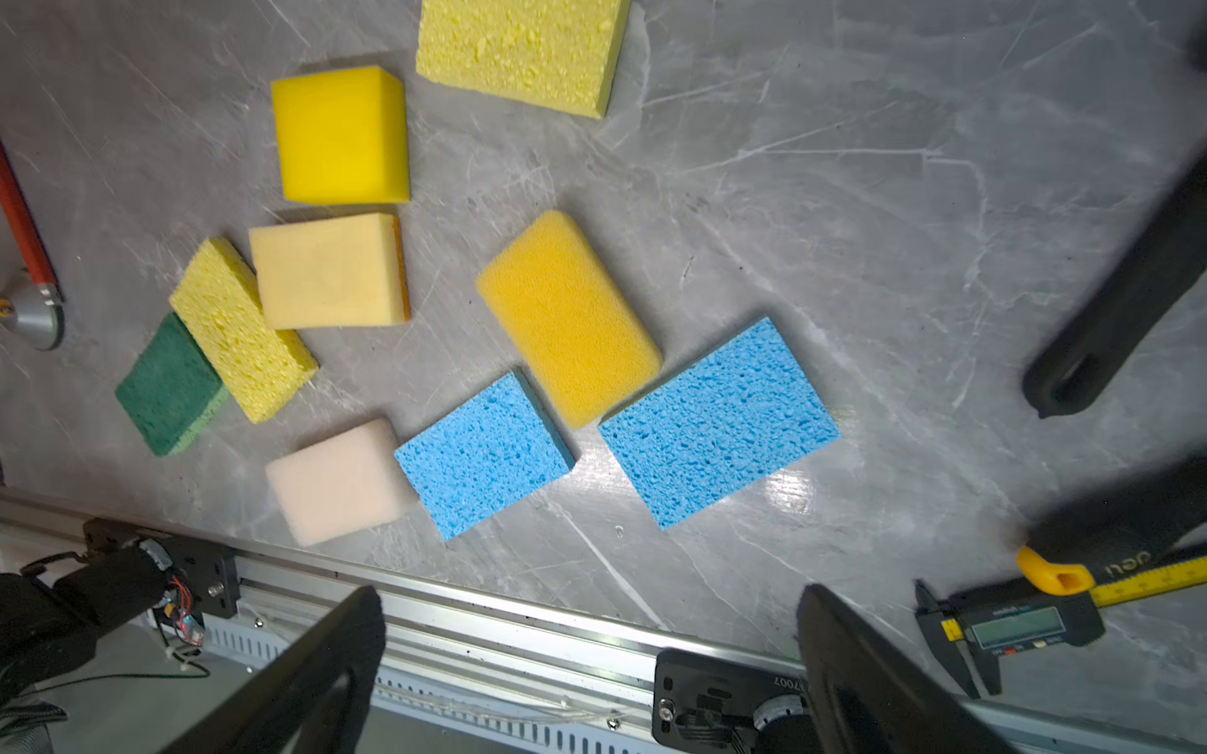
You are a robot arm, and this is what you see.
the thick yellow sponge at [547, 289] width across (cm): 7.4
est. length of the thick yellow sponge at [547, 289] (cm): 11.5
